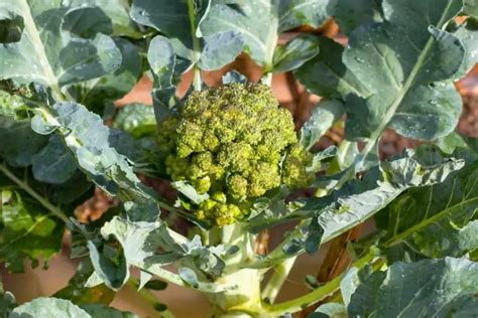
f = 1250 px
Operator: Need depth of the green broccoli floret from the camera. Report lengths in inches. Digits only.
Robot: 42.2
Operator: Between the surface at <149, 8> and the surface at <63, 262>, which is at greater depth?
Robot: surface at <63, 262>
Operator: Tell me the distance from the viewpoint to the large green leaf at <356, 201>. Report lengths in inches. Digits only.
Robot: 41.8
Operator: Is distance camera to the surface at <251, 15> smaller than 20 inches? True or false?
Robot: False
